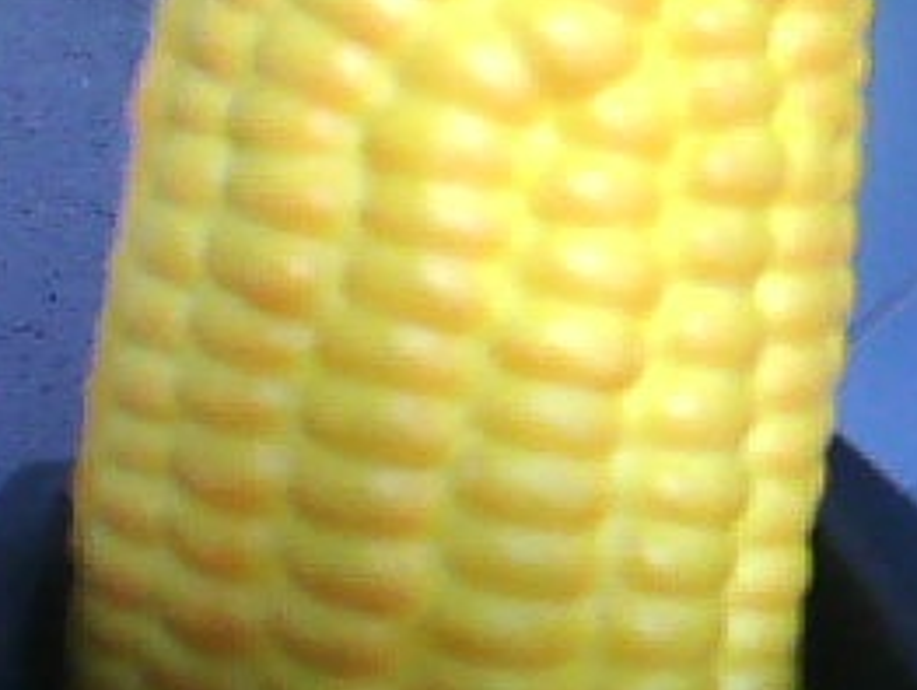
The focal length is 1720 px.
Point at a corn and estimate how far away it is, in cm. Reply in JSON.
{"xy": [481, 295], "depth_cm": 9.1}
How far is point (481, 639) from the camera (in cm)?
9.0
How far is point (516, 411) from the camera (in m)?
0.09
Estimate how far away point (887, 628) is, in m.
0.09
